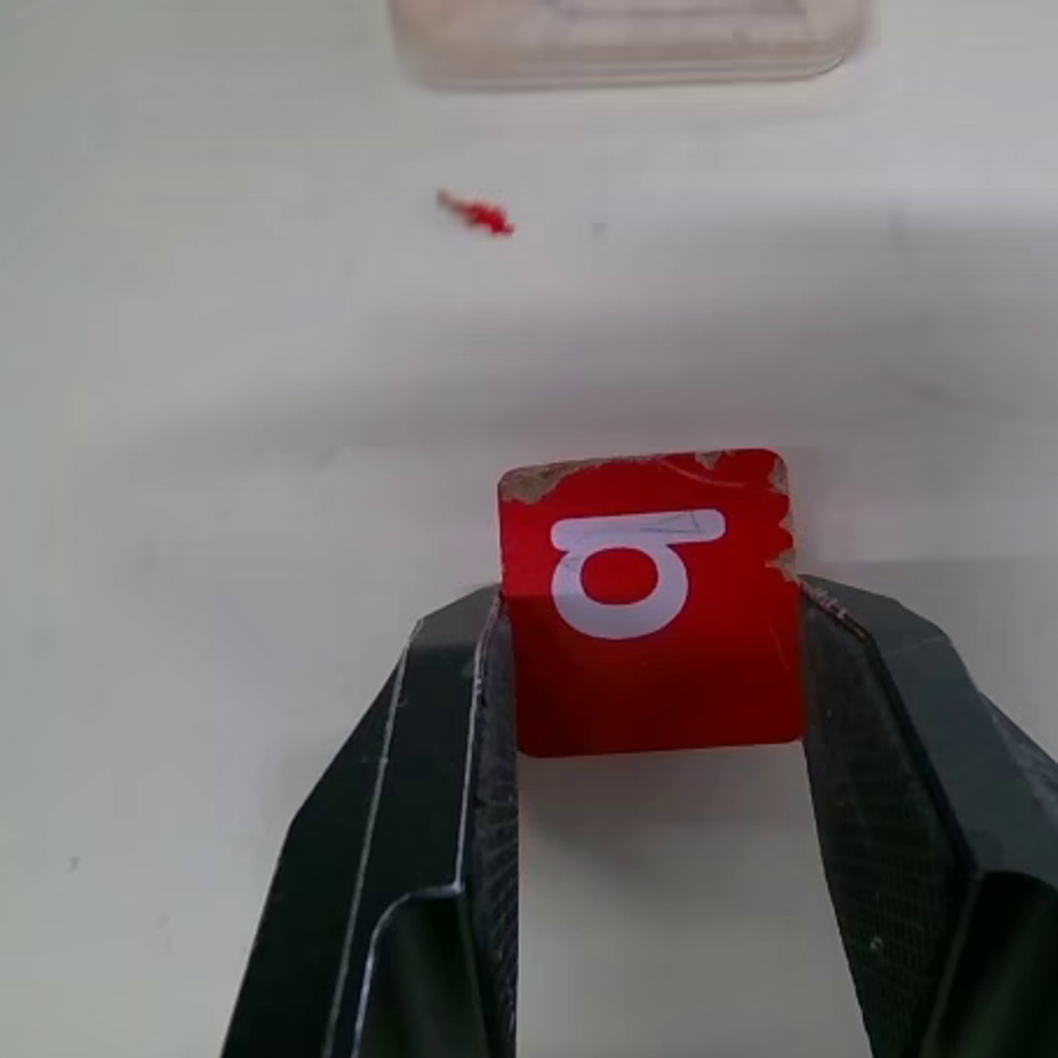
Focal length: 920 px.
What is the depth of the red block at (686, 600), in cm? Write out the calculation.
True size ≈ 3.0 cm
Opposite edges: (509, 612), (797, 593)
Apparent size = √((797 - 509)² + (612 - 593)²) = 289 px
Distance = focal length · true size / apparent size = 920 · 3.0 / 289 = 9.6 cm
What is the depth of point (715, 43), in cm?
11.5
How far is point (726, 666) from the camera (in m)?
0.094
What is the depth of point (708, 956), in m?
0.086
